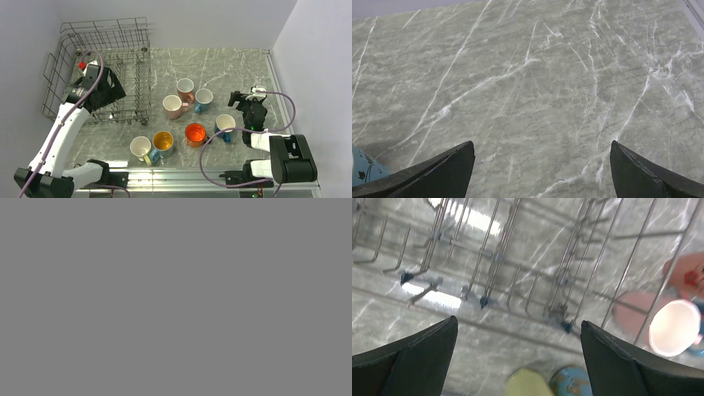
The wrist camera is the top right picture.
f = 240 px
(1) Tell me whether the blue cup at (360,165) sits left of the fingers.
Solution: Yes.
